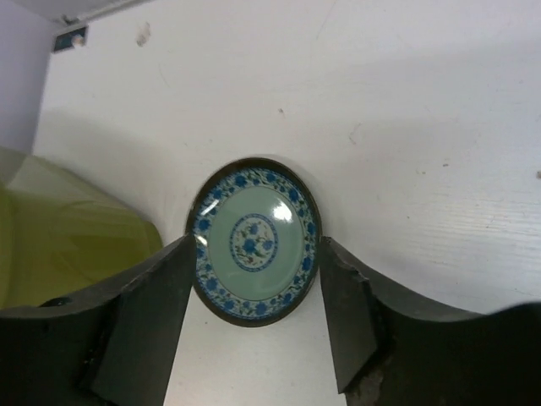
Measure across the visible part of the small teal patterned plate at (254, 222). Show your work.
Real size ≈ 14.9 cm
Edge pixels: (244, 159), (267, 324)
Apparent size = √((267 - 244)² + (324 - 159)²) = 167 px
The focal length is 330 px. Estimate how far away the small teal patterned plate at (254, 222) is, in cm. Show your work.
Distance from the camera = focal length × real size / apparent size = 330 × 14.9 / 167 = 29.4 cm
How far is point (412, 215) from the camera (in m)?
0.243
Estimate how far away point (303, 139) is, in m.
0.298
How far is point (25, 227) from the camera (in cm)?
24.0
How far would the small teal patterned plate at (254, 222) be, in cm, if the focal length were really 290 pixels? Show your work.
Distance from the camera = focal length × real size / apparent size = 290 × 14.9 / 167 = 25.9 cm
